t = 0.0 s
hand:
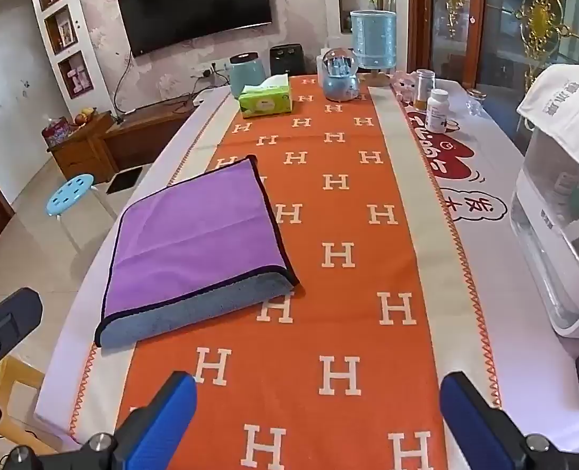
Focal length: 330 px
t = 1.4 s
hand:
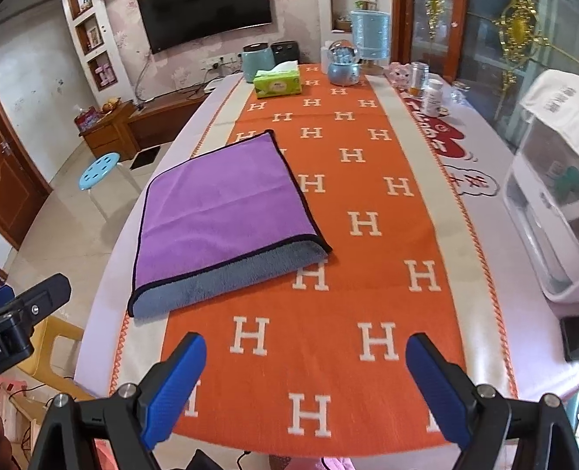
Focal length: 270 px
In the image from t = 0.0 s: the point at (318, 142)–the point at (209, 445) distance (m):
0.612
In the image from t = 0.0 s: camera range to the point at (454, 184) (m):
0.546
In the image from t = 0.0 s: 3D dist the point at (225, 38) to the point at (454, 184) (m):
2.239
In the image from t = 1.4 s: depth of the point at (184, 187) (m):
0.489
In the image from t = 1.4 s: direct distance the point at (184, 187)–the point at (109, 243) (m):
1.482
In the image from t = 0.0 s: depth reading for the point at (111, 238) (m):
0.570
